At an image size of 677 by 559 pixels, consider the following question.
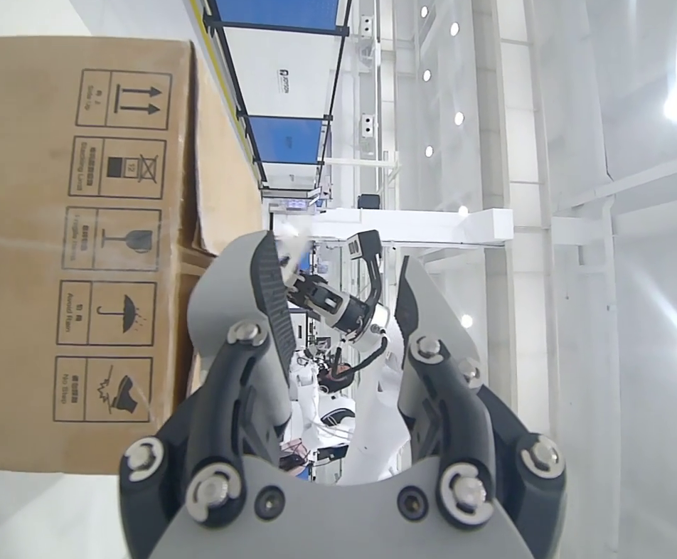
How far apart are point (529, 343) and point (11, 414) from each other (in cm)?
630.1

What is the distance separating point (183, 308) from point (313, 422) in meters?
1.958

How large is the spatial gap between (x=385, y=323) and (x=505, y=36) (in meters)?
7.039

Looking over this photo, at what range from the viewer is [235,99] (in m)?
3.785

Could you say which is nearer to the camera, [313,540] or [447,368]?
[313,540]

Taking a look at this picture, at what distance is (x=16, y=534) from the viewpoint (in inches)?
10.43

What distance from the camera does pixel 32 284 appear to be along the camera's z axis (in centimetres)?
17.2

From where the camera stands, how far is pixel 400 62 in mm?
7379

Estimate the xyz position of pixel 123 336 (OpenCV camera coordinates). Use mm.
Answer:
(-112, 29, 176)

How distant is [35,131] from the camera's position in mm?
173

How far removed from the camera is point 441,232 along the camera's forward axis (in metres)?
6.154

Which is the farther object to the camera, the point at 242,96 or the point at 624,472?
the point at 624,472

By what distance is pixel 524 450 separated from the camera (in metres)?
0.070

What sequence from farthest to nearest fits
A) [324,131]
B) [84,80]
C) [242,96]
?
[324,131] → [242,96] → [84,80]

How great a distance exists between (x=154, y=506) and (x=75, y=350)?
0.150 m

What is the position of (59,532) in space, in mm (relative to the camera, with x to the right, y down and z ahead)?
(-273, 247, 321)

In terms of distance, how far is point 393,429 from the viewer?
50.1cm

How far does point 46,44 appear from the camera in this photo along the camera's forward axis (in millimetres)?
173

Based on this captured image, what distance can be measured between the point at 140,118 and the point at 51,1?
225 mm

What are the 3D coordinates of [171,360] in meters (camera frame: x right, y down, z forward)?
(-0.088, 0.043, 0.179)

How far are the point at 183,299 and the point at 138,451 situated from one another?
129mm

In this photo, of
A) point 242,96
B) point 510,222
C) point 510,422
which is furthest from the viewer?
point 510,222

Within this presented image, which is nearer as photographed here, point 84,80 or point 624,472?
point 84,80
